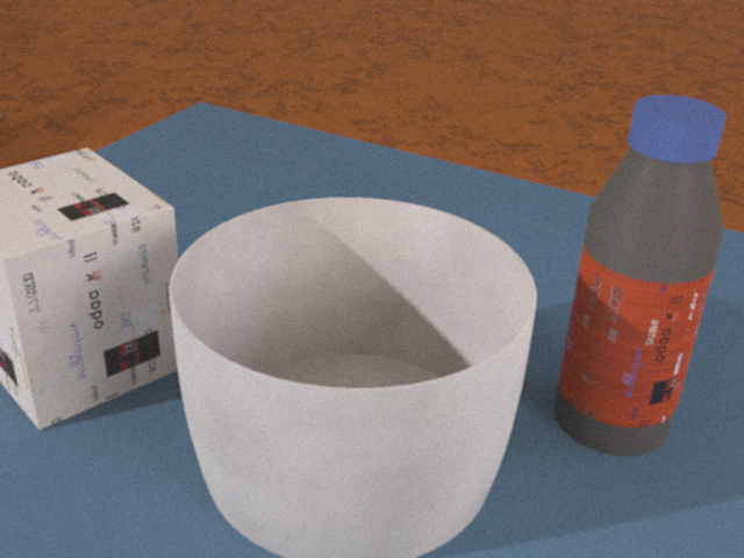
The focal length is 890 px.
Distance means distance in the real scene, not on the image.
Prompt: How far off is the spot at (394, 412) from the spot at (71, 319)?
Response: Roughly 15 cm.

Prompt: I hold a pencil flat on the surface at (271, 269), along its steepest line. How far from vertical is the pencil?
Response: Roughly 2°.

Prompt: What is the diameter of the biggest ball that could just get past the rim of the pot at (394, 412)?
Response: Roughly 12 cm.

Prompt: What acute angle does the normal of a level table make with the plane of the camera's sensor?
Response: Roughly 31°.

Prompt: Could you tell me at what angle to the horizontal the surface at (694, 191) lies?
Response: Roughly 68°.

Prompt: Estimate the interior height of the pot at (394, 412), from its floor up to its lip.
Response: Roughly 7 cm.

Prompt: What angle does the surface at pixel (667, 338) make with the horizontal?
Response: Roughly 90°.

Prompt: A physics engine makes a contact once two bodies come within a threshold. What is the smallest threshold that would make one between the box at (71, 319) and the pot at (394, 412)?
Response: Roughly 3 cm.

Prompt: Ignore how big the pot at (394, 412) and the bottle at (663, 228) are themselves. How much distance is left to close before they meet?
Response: Roughly 3 cm.

